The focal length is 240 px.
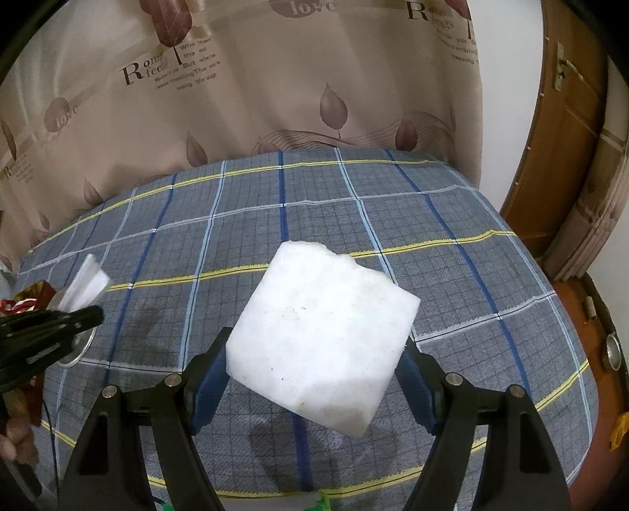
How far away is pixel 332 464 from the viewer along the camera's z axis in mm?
128

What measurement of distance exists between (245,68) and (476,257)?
0.441 meters

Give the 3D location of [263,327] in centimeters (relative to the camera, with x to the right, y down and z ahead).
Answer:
(-2.0, 2.4, 9.2)

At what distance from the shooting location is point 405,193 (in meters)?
0.334

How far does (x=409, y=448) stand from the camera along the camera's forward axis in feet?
0.428

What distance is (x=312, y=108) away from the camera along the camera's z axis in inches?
14.44

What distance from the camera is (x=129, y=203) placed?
371mm

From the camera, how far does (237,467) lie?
0.415 feet

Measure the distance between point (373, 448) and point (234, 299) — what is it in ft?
0.602

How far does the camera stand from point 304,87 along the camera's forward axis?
333 mm

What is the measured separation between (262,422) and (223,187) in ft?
1.145

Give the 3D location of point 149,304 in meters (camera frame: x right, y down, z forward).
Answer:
(-0.188, 0.042, 0.230)

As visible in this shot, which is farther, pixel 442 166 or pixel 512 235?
pixel 442 166

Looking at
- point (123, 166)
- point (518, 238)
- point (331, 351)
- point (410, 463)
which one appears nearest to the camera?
point (331, 351)

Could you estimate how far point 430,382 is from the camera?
0.070 meters

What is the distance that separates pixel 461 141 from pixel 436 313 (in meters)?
0.356

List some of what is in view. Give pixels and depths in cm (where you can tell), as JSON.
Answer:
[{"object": "white cloth", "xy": [87, 283]}, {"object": "white foam block", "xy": [320, 338], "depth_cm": 9.0}, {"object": "wooden door", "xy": [562, 138]}, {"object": "worktop", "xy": [452, 244], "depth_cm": 26.0}]

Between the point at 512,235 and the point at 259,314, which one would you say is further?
the point at 512,235
